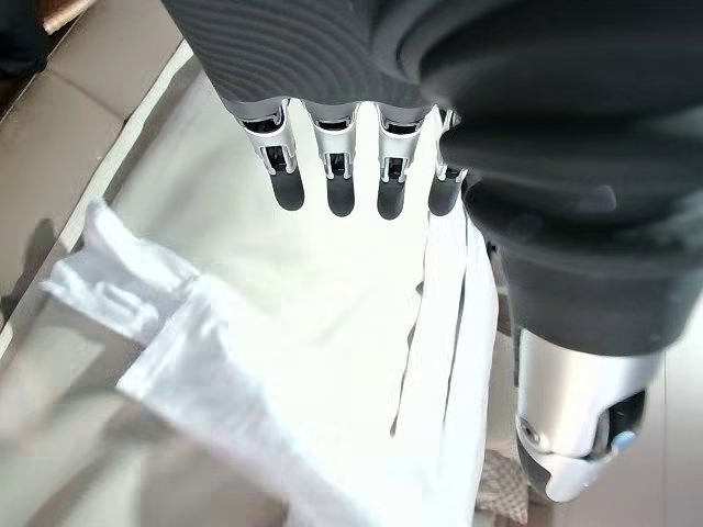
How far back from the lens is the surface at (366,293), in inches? Maybe 18.4 in.
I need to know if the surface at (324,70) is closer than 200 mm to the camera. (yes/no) yes
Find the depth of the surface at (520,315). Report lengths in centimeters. Somewhere near 6.4 cm.
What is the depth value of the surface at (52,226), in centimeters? About 32.6 cm from the camera.
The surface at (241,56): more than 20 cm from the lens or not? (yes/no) no
